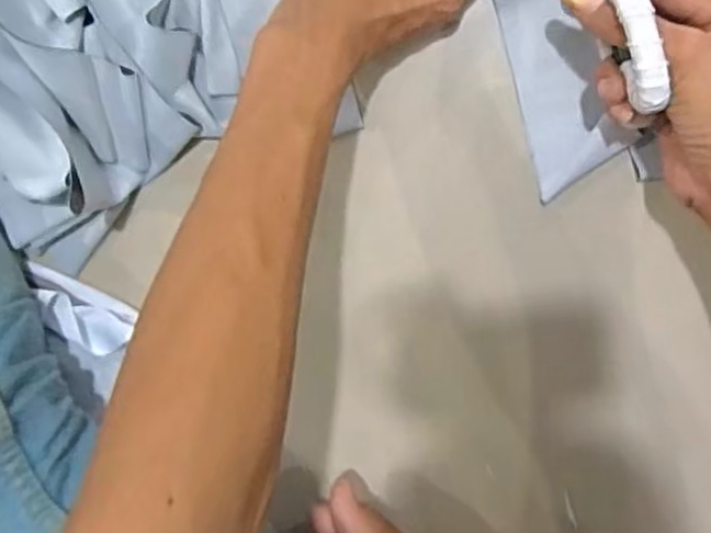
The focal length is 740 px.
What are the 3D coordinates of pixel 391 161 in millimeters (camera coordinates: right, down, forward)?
(21, -62, 418)

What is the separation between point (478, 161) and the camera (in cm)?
41.1

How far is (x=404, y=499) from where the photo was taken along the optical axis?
46.0 cm

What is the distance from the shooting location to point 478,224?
1.370ft

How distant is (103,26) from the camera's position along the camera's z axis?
1.319 feet

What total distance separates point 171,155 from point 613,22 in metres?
0.25

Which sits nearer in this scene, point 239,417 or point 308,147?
point 239,417

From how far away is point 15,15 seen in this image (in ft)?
1.31

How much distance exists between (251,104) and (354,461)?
0.23m

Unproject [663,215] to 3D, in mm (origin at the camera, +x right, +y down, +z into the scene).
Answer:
(169, -30, 402)

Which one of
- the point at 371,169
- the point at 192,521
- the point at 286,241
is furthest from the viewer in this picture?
the point at 371,169

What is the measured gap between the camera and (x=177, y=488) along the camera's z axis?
0.24 m

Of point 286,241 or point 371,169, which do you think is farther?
point 371,169

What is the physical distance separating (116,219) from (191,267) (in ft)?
0.59

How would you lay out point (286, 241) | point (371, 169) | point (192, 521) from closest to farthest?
point (192, 521) < point (286, 241) < point (371, 169)

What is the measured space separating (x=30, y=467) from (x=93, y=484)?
0.15 meters

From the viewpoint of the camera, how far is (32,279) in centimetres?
45.0

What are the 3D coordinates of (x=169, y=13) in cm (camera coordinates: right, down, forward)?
(-10.4, -14.2, 39.6)

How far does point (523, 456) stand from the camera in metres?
0.44

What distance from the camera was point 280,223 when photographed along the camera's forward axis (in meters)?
0.30

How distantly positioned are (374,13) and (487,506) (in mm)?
285

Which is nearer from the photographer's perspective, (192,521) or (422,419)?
(192,521)

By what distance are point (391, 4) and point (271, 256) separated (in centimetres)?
15.1
